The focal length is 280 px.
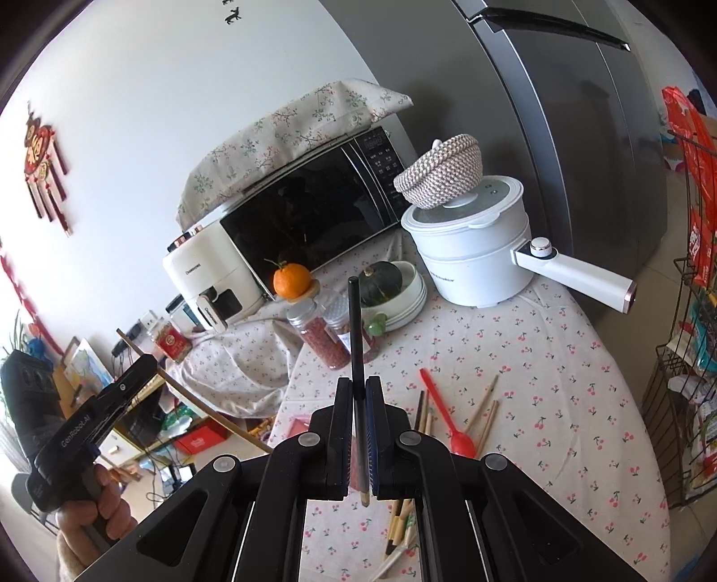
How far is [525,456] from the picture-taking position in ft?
0.823

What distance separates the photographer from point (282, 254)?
2.092 feet

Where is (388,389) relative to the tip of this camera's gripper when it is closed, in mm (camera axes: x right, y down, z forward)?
(45, 87, 316)

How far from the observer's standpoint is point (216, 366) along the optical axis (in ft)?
2.399

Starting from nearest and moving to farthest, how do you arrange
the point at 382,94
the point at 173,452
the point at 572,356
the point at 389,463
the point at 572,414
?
the point at 389,463 < the point at 572,414 < the point at 572,356 < the point at 382,94 < the point at 173,452

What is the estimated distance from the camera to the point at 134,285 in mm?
849

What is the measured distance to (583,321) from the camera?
331mm

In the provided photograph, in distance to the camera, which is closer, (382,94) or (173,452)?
(382,94)

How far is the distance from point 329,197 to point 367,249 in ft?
0.593

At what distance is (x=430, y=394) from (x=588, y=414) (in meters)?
0.238

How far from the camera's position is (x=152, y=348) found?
0.874m

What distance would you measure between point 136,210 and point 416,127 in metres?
1.040

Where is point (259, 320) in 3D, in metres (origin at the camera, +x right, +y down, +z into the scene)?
(-0.278, 0.015, 0.724)

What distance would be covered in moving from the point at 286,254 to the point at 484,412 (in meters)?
0.540

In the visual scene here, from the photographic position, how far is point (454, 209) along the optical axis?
1.381 ft

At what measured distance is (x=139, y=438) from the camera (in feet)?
2.750

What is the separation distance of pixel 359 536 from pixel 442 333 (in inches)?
14.12

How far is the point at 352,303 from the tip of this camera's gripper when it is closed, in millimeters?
43

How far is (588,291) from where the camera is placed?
27.1 centimetres

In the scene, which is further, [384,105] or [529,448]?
[384,105]

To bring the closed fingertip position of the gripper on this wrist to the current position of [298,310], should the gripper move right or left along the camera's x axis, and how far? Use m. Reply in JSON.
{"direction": "left", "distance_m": 0.113}

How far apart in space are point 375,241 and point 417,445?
69.1 centimetres

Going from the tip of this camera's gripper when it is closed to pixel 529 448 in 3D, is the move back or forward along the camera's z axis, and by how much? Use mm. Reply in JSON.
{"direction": "forward", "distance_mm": 126}

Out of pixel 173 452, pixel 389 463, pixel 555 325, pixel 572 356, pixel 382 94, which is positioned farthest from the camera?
pixel 173 452

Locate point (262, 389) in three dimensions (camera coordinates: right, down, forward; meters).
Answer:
(-0.298, 0.228, 0.784)

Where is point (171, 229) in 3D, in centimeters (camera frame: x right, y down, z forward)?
(-69.6, -31.5, 80.8)

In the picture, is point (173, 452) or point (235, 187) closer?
point (235, 187)
